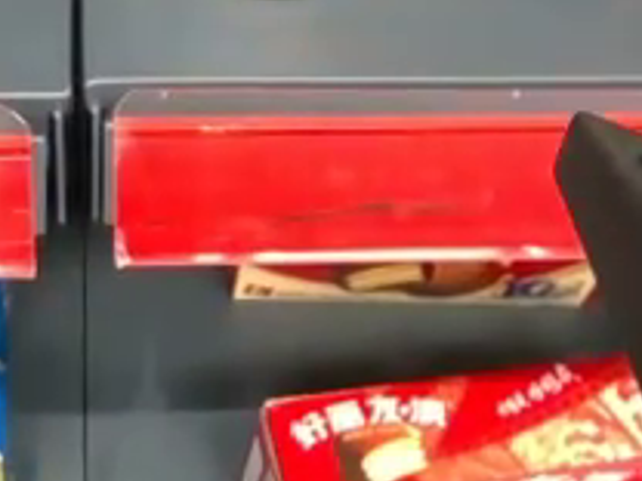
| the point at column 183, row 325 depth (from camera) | 0.638 meters. |
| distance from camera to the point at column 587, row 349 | 0.680 meters. |
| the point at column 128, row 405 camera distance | 0.605 meters. |
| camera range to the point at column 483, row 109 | 0.271 meters. |
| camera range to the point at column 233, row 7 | 0.269 meters. |
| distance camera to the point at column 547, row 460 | 0.542 meters. |
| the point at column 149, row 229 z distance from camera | 0.258 meters. |
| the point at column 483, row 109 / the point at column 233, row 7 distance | 0.069 meters. |
